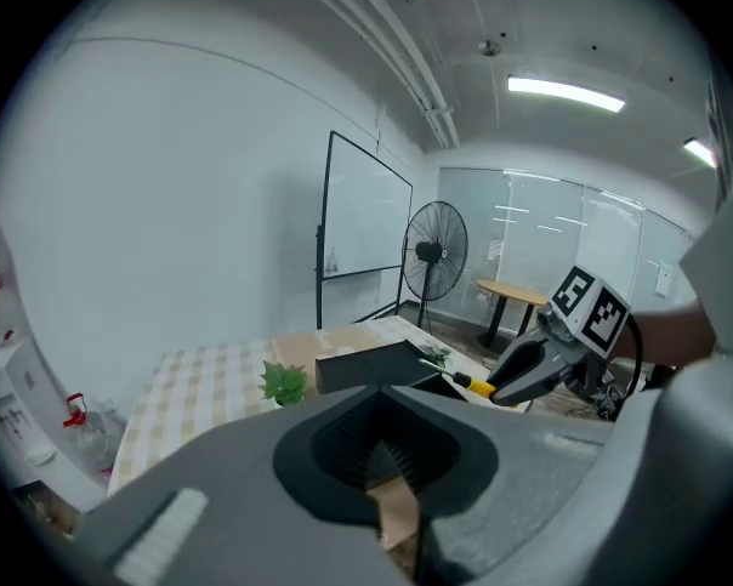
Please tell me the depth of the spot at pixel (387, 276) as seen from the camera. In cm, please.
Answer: The spot at pixel (387, 276) sits about 214.3 cm away.
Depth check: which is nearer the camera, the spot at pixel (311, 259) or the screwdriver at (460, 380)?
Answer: The screwdriver at (460, 380) is nearer the lens.
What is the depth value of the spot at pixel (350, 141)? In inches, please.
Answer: Approximately 34.0 in.
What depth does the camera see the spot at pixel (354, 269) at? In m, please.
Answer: The camera is 1.240 m from the spot at pixel (354, 269).
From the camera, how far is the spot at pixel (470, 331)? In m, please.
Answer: About 2.154 m.
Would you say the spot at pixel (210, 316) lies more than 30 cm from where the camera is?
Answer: yep
